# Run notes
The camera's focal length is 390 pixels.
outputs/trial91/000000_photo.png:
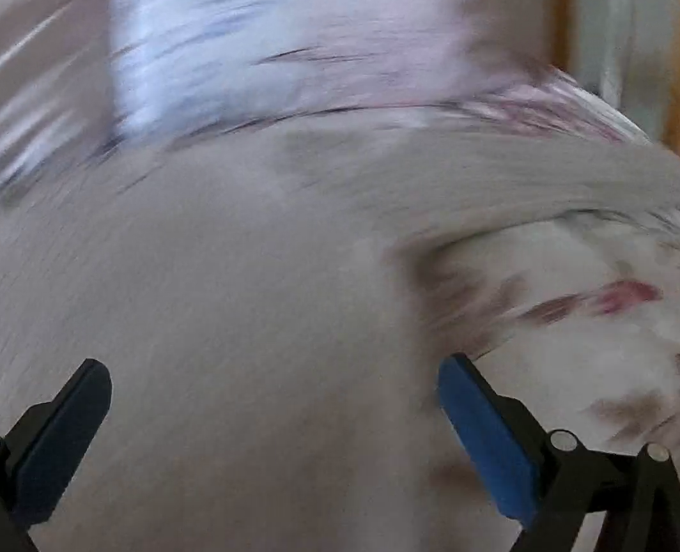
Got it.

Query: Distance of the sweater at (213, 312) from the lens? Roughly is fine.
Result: 18 centimetres
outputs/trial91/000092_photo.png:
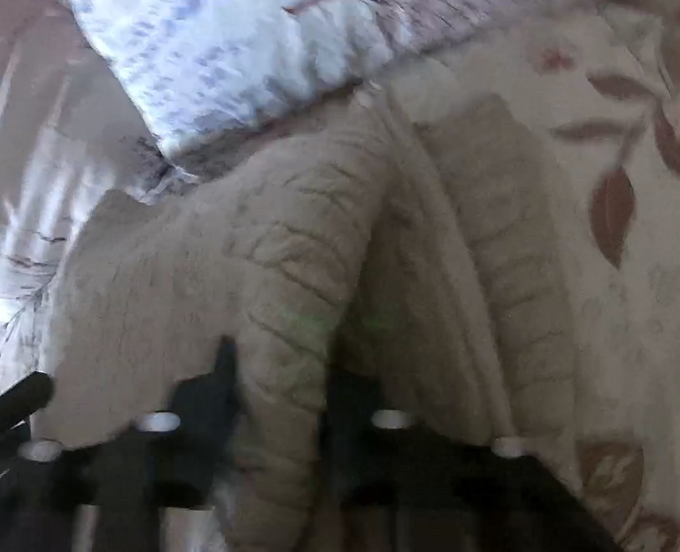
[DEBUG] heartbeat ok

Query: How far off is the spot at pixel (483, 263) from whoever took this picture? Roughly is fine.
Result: 14 centimetres
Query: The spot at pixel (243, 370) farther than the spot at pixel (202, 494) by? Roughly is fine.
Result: 3 centimetres
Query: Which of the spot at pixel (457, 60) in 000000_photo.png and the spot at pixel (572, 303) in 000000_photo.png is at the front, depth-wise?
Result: the spot at pixel (572, 303) in 000000_photo.png
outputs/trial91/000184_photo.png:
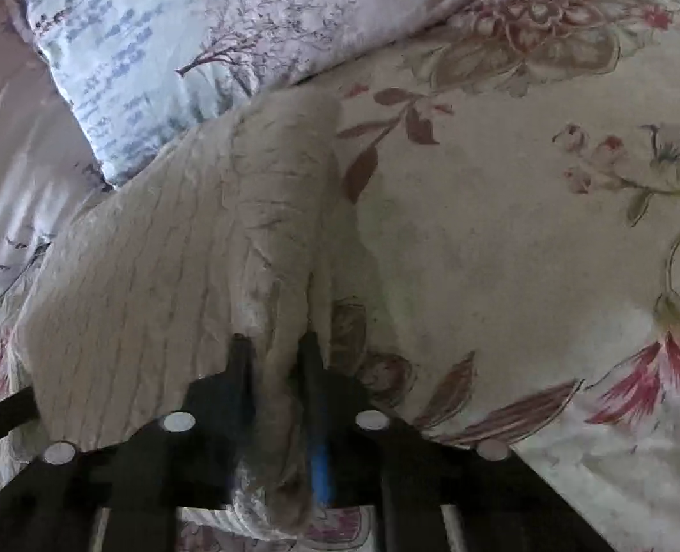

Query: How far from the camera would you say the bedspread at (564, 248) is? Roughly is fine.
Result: 13 centimetres
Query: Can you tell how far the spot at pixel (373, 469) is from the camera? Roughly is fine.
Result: 7 centimetres
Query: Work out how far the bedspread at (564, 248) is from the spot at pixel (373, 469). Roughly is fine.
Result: 11 centimetres
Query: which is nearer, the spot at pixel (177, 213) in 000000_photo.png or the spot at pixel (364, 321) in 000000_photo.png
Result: the spot at pixel (364, 321) in 000000_photo.png
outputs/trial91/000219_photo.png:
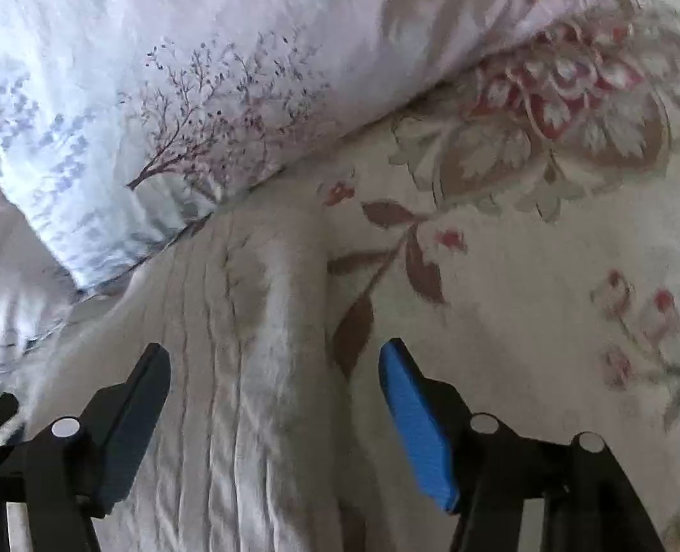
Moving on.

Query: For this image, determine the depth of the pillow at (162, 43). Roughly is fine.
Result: 16 centimetres
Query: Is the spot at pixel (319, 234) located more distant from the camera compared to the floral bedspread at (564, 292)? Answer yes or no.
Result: yes
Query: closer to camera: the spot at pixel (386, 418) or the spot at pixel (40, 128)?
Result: the spot at pixel (386, 418)
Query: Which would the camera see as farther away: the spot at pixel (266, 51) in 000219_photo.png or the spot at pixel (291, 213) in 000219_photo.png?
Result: the spot at pixel (291, 213) in 000219_photo.png
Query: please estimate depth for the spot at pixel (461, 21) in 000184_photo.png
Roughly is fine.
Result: 22 centimetres
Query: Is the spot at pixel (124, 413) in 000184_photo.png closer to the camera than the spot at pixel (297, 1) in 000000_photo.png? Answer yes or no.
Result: yes
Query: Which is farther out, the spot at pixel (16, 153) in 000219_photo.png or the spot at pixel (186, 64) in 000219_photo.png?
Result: the spot at pixel (16, 153) in 000219_photo.png
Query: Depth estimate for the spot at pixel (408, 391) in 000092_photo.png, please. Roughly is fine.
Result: 12 centimetres
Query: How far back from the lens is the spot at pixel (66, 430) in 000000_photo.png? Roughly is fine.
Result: 7 centimetres
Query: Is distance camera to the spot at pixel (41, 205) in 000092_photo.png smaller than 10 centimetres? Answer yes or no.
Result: no
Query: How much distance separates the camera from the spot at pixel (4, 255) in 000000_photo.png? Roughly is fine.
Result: 23 centimetres
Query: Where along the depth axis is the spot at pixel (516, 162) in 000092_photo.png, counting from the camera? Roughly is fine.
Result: 14 centimetres
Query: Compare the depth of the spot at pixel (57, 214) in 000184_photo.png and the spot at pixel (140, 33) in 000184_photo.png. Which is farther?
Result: the spot at pixel (57, 214) in 000184_photo.png
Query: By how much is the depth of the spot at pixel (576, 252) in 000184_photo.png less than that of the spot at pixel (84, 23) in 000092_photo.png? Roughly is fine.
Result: 5 centimetres
